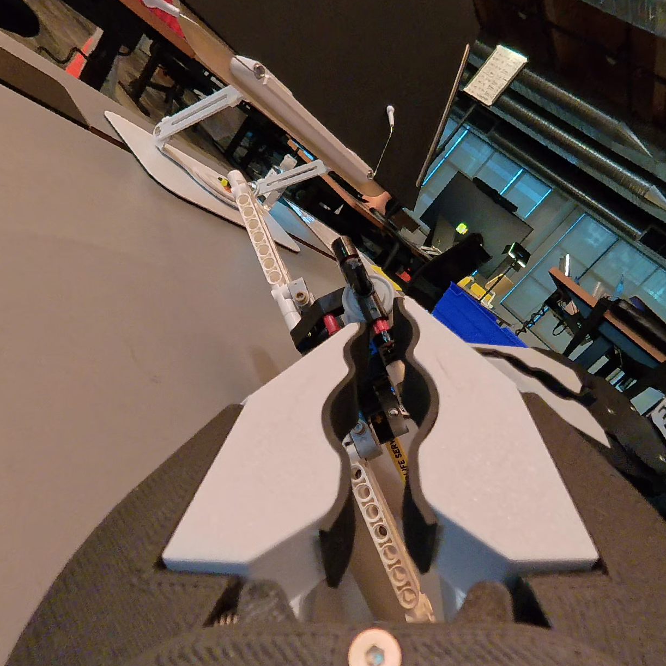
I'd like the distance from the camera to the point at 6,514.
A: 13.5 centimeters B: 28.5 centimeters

A

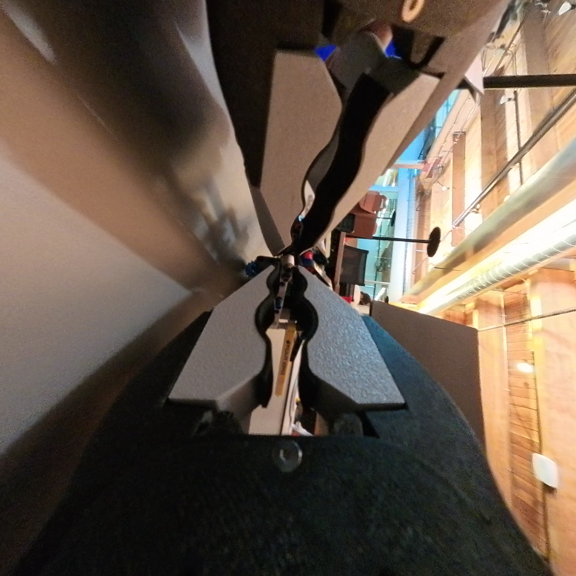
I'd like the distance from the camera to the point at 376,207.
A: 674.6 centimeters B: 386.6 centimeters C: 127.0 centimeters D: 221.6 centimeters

D

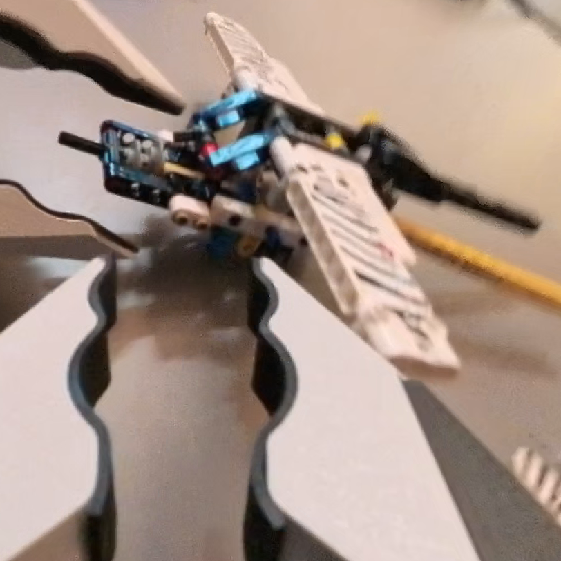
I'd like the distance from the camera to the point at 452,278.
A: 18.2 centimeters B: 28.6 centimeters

B

